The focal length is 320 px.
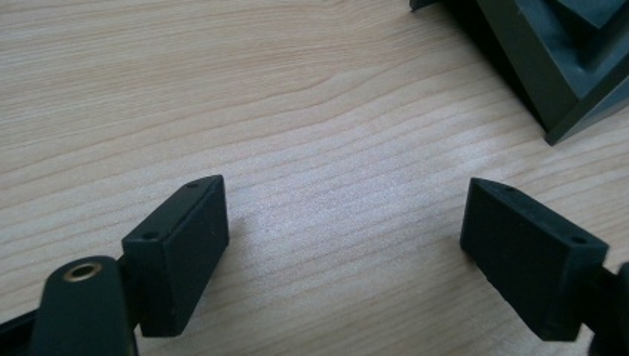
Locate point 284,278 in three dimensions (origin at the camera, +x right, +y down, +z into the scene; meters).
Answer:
(-0.010, 0.031, 0.100)

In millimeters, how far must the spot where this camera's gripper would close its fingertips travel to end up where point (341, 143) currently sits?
23

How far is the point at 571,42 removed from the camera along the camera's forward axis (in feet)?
0.378

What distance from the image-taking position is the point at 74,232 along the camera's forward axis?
10.6cm

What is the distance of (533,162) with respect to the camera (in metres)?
0.120

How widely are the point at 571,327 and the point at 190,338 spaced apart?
9.3 centimetres

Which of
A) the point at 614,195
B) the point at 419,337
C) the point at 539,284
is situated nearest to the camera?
the point at 539,284

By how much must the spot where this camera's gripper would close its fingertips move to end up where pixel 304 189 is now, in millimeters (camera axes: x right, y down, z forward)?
(-13, -4, 1)

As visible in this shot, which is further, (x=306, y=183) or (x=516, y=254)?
(x=306, y=183)

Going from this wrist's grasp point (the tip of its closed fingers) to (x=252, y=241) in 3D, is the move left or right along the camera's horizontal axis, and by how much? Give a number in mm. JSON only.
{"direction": "left", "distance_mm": 30}

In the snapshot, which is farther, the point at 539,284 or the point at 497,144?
the point at 497,144

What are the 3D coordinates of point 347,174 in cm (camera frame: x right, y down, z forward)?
(1.2, -0.1, 11.8)

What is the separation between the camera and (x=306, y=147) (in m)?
0.123

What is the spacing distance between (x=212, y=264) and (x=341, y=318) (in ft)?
0.136

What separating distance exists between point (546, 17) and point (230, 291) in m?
0.145

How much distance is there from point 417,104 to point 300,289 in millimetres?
87

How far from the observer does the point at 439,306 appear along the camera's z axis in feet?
0.317

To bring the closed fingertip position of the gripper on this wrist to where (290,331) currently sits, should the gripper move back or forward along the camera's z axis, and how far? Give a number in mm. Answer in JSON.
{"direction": "back", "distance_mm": 20}

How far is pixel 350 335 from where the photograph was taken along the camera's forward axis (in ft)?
0.304

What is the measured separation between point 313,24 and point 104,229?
125 mm

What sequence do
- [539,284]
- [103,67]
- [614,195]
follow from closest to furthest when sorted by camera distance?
[539,284] → [614,195] → [103,67]

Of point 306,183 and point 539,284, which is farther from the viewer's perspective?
point 306,183

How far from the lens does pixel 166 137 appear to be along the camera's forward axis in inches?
4.89

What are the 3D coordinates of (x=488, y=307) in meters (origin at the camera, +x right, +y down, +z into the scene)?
(0.053, 0.039, 0.097)

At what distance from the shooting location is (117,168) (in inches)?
4.62

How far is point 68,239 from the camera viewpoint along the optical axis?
0.105 m

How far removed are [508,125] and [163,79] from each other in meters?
0.145
